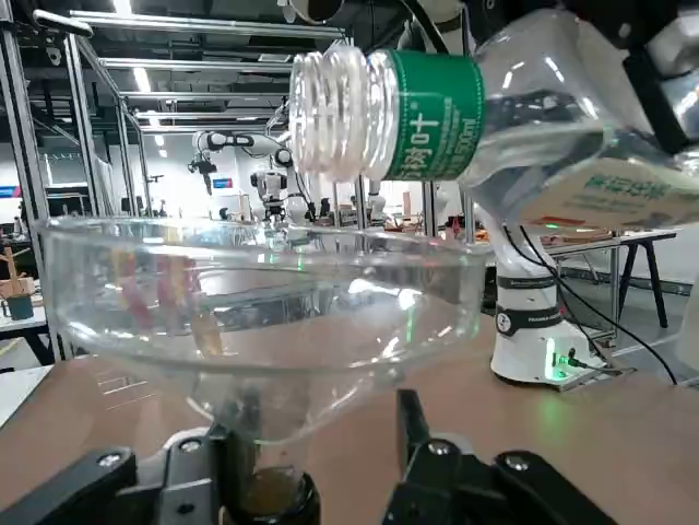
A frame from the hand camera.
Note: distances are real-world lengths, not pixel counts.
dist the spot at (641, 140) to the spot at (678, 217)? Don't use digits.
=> Seven centimetres.
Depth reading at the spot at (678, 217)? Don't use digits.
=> Twenty-four centimetres.
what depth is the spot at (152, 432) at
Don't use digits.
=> Seventy-six centimetres.
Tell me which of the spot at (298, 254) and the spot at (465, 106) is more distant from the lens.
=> The spot at (465, 106).
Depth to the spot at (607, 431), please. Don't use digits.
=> Sixty-five centimetres.
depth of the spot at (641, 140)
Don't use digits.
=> Twenty-one centimetres.
